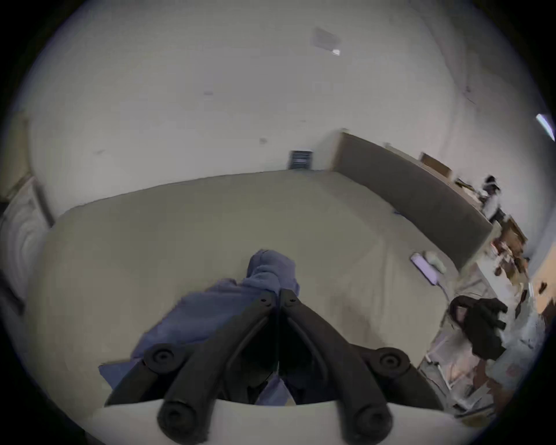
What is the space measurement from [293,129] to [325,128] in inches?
10.49

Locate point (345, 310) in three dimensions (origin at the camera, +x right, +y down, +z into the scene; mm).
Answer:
(174, 223, 362)

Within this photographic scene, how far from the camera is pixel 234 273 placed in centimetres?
41.2

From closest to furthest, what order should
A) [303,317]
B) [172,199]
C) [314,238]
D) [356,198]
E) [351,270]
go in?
[303,317]
[351,270]
[314,238]
[172,199]
[356,198]

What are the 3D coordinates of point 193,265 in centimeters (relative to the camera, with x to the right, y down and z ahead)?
(-23.4, 11.7, 40.8)

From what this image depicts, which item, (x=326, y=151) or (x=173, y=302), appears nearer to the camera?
(x=173, y=302)

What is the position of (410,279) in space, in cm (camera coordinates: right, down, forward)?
(47.9, 20.3, 44.9)

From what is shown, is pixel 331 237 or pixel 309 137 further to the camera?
pixel 309 137

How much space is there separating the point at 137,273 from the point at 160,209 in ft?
1.10

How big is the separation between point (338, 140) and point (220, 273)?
3.911 ft

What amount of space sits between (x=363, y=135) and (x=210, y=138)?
1.27 m

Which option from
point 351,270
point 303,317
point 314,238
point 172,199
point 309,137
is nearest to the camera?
point 303,317

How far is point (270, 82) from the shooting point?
0.71 m

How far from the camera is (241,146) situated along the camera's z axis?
0.89 metres

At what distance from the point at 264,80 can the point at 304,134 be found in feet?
1.50

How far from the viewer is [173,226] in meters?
0.52

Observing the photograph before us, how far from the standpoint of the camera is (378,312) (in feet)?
1.17

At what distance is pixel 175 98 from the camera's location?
0.55m

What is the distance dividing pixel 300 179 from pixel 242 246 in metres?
0.63

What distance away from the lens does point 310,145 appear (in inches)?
42.81

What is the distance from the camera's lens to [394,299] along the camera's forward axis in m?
0.39

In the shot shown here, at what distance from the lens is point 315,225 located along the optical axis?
0.62 meters

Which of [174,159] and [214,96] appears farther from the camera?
[174,159]
